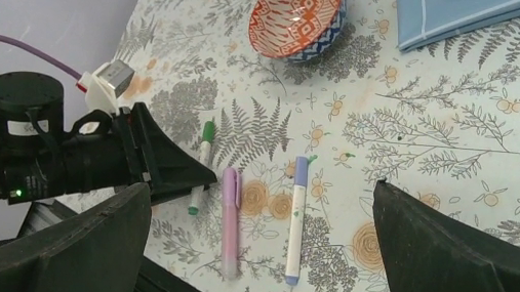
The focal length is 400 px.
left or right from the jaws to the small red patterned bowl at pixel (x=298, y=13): right
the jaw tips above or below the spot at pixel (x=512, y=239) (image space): above
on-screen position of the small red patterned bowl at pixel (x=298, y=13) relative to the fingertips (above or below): above
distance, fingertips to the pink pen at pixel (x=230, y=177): 11.7 inches
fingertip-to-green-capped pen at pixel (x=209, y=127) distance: 14.5 inches
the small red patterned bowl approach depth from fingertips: 13.3 inches
